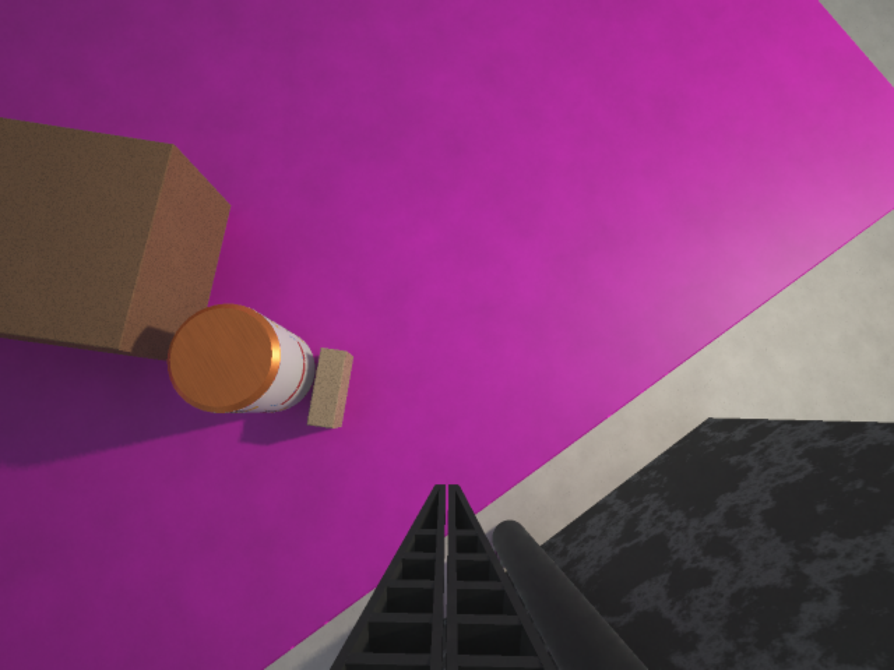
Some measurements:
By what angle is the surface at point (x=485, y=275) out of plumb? 90°
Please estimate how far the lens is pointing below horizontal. 80°
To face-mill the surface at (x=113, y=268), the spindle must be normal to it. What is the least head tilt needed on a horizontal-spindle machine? 90°
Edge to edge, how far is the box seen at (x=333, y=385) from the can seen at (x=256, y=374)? 0.4 in
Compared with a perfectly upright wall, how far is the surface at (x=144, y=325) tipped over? 0°
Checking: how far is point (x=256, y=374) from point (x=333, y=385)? 3.1 in
